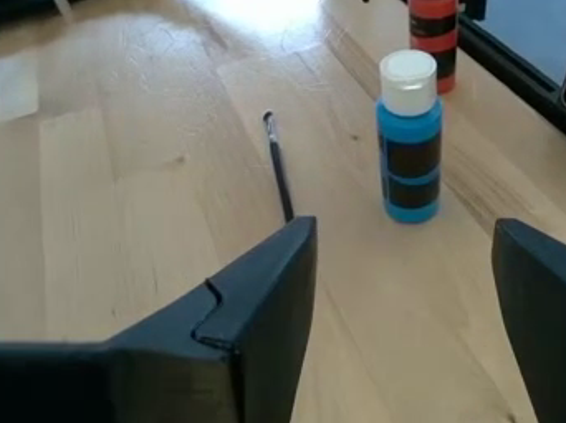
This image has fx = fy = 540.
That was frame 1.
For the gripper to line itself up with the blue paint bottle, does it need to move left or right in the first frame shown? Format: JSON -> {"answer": "right"}
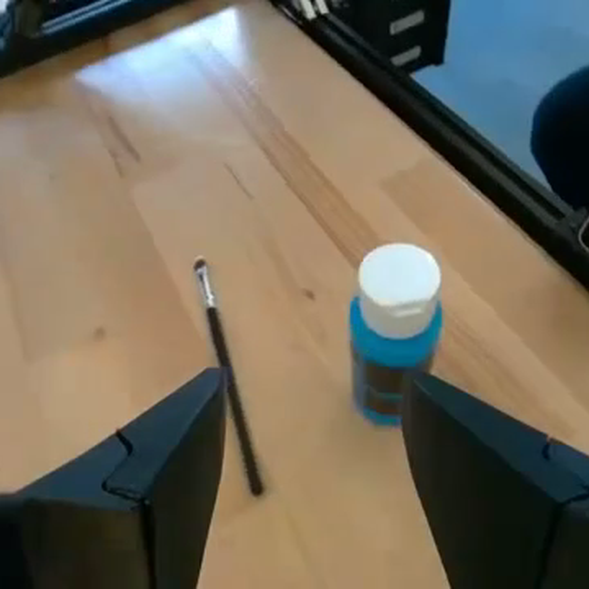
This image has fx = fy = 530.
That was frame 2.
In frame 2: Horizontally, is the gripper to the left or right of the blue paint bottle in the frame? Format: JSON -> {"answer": "left"}
